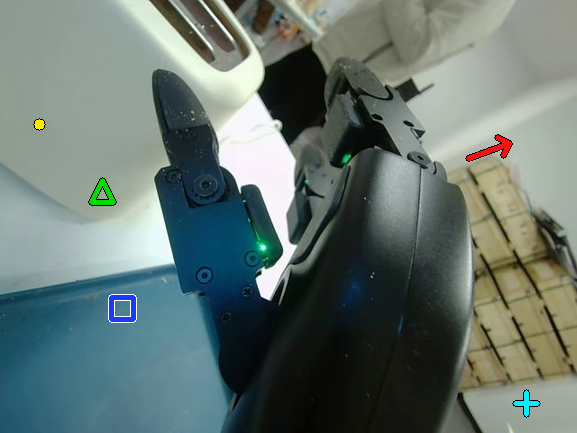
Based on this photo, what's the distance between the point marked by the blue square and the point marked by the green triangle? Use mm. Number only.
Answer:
87
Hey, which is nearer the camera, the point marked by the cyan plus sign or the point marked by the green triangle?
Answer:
point marked by the green triangle
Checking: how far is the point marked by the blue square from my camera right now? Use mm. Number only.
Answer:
199
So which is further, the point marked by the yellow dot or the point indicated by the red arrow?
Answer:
point indicated by the red arrow
